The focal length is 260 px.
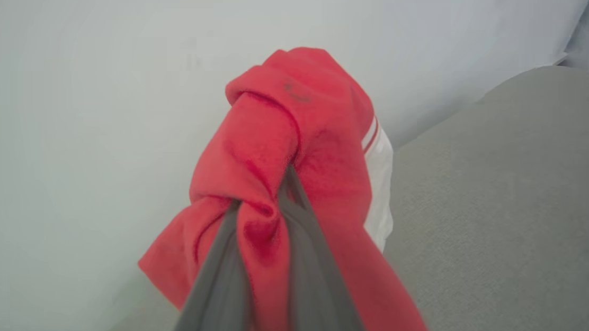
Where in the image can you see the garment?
(313, 111)

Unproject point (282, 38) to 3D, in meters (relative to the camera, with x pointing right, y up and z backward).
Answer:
(-0.020, 0.204, -0.403)

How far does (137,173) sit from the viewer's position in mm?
427

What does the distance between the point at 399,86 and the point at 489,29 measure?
11.78 inches

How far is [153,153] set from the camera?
0.42 metres

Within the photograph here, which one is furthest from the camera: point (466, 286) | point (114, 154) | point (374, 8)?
point (374, 8)

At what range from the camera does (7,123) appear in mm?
291

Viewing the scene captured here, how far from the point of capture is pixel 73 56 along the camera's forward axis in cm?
28.6

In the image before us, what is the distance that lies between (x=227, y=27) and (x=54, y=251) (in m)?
0.51

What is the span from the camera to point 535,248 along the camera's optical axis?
0.33 meters

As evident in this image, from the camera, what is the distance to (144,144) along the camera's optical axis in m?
0.40

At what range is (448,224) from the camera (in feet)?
1.23

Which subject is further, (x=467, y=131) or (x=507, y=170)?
(x=467, y=131)

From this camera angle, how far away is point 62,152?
1.135 feet

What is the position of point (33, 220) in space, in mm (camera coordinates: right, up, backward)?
(-425, -91, -386)

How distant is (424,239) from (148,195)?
1.519 feet

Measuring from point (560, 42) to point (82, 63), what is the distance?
139.8 cm
